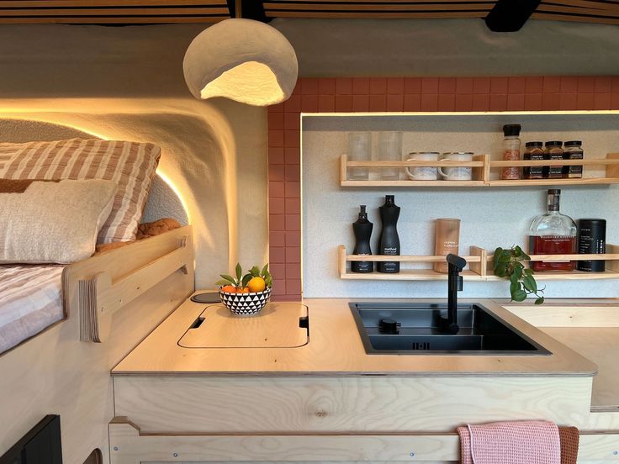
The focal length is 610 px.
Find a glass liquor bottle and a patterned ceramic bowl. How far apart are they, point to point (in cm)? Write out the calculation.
Glass liquor bottle: pixel (552, 236), depth: about 181.7 cm
Patterned ceramic bowl: pixel (246, 302), depth: about 164.9 cm
Offset across the image: about 91.5 cm
Depth offset = 181.7 - 164.9 = 16.8 cm
Distance = sqrt(offset across the image^2 + depth offset^2) = sqrt(91.5^2 + 16.8^2) = 93.0 cm
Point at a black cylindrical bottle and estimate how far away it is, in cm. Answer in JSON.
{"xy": [388, 235], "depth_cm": 181.6}
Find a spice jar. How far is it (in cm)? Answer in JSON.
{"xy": [510, 151], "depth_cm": 176.3}
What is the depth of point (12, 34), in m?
1.830
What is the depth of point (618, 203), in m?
1.860
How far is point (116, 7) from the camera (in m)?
1.732
